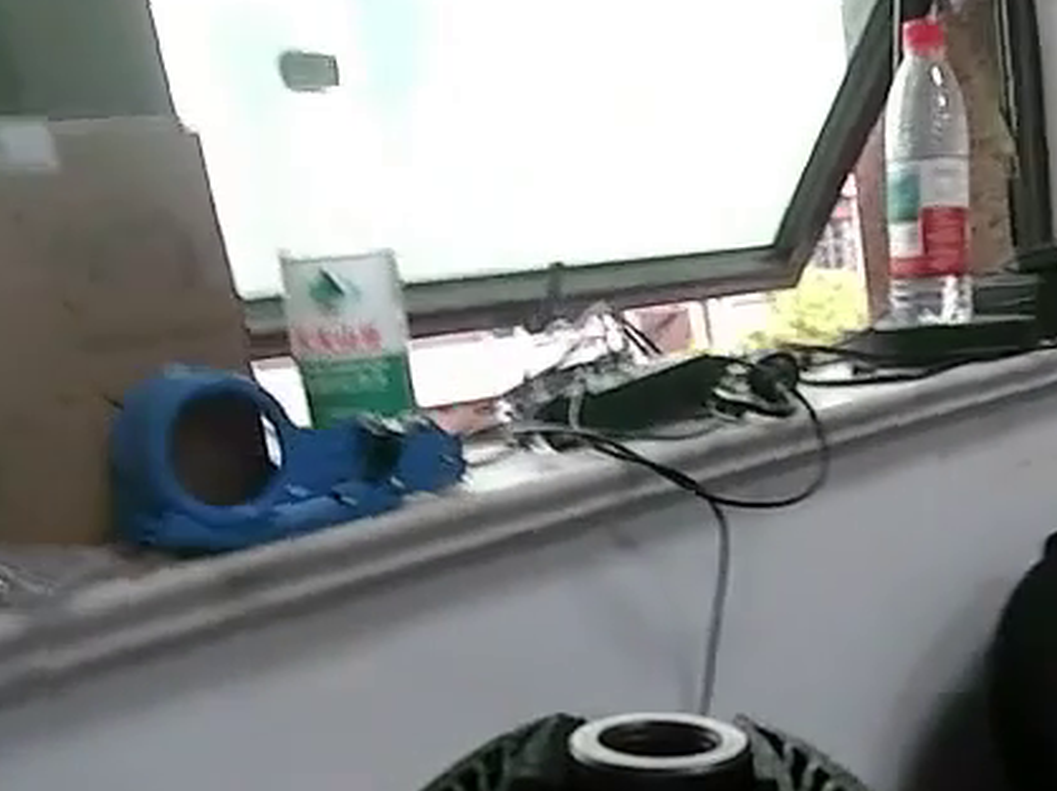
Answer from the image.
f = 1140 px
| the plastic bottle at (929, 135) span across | 0.058 m. |
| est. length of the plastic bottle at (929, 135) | 0.210 m. |
